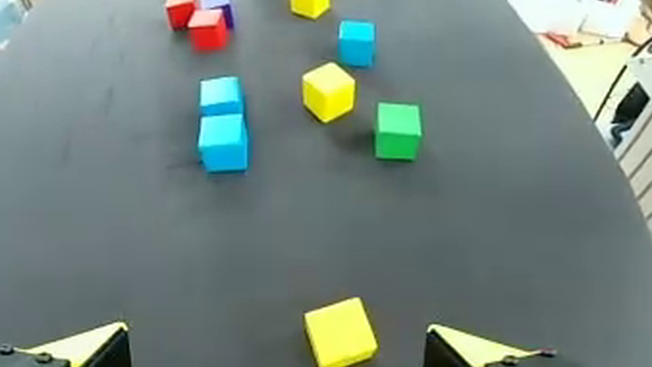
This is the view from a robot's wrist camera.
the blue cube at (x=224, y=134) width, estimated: 0.03 metres
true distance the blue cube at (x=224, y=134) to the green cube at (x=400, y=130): 0.12 metres
